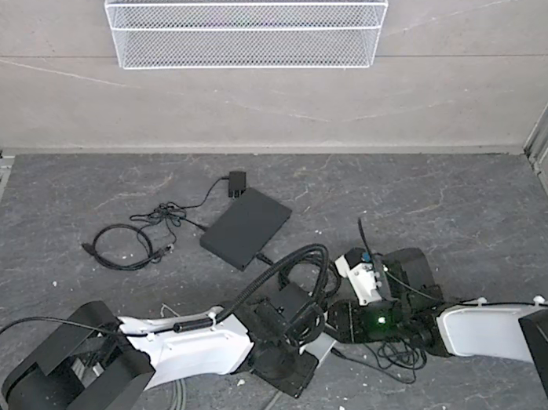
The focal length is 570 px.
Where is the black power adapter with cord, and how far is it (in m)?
(237, 181), 1.172 m
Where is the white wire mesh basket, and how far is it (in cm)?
(296, 19), 90.9 cm
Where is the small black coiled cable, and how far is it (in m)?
(90, 246), 1.066 m
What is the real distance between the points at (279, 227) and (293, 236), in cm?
3.0
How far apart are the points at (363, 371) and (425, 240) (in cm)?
30.7
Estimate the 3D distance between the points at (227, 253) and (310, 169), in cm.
28.8
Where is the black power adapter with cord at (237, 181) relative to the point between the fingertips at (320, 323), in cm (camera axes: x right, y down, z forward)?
-13.9, -24.5, 21.4
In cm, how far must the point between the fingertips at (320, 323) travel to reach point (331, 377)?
8.8
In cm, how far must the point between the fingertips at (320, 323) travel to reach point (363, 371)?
10.2
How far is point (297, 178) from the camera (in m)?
1.193
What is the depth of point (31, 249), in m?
1.070
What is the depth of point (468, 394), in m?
0.900
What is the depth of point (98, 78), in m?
1.129
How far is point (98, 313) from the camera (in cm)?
52.5
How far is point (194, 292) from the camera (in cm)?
102.0
